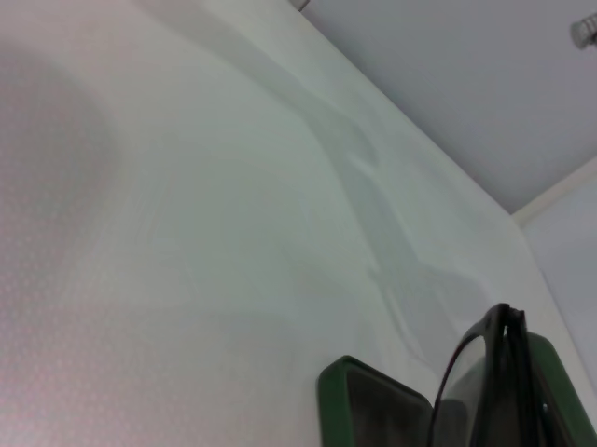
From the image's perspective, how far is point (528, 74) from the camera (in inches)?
22.70

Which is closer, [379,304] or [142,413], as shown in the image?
[142,413]

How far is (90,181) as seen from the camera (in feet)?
0.712

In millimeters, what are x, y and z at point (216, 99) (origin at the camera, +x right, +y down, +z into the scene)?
(-51, -73, 327)

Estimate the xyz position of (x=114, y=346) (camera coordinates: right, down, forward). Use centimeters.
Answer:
(-6.2, 3.9, 18.4)

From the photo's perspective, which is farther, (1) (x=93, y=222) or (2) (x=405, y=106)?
(2) (x=405, y=106)

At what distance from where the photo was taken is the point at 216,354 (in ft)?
0.698

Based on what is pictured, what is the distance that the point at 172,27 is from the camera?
0.339m

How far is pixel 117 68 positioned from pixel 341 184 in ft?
0.543

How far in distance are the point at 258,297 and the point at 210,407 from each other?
0.202 ft

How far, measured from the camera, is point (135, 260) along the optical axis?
0.690 feet

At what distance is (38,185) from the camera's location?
0.651ft

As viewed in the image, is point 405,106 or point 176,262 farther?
point 405,106

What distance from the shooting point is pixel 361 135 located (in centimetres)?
47.0

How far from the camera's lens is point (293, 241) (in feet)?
0.967

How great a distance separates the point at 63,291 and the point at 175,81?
159 mm

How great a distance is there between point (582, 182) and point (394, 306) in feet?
1.364

